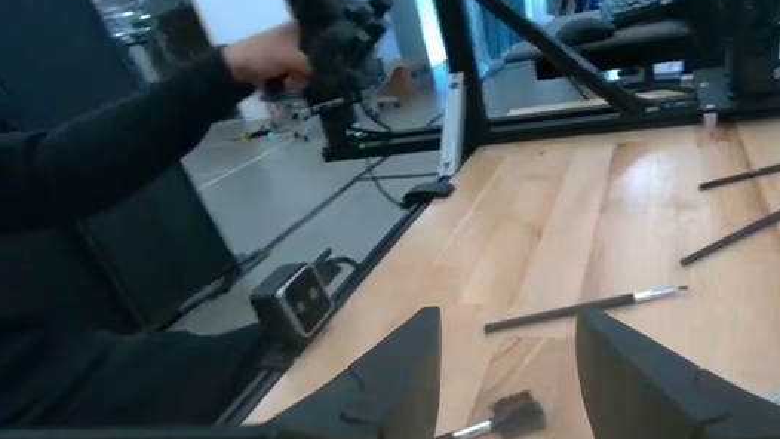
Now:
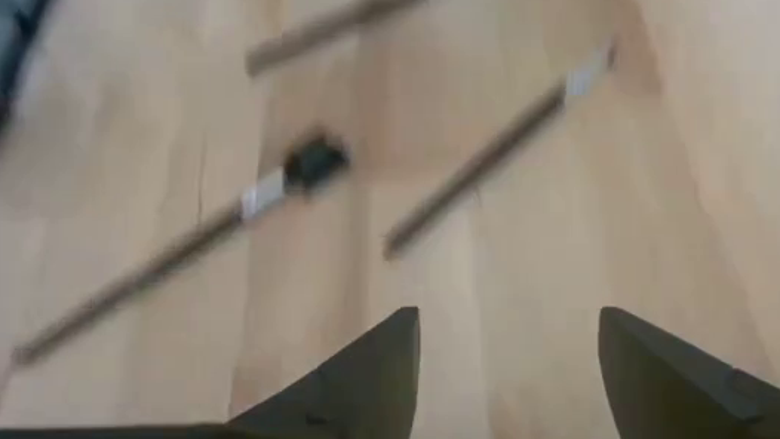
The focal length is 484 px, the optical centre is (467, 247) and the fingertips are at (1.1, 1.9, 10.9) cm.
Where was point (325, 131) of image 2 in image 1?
[530, 391]
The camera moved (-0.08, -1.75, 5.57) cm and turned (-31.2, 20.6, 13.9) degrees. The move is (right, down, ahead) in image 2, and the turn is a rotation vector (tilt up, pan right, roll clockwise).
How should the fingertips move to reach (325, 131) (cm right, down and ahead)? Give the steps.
In image 1: (530, 391)
Lens distortion: small
Without the rotation = (530, 391) rotated by (31.2, -20.6, -13.9) degrees = (351, 123)
Disparity in x = 351 − 325 = 26 px
Pixels from centre = 351 − 467 = -116 px
Depth = (focal length × move right − pixels from centre × move ahead) / disparity = (484 × (-0.08) − (-116) × 5.57) / 26 = (-38.72 − (-646.12)) / 26 = 607.4 / 26 = 23.4 cm
Right of the camera = (x − centre x) × depth / focal length = (325 − 467) × 23.4 / 484 = -6.9 cm
Down from the camera = (y − centre y) × depth / focal length = (131 − 247) × 23.4 / 484 = -5.6 cm
From the fingertips = (right, down, depth) − fingertips = (-6.9, -5.6, 23.4) − (1.1, 1.9, 10.9) = (-8.0, -7.5, 12.5) cm
Between the fingers? no
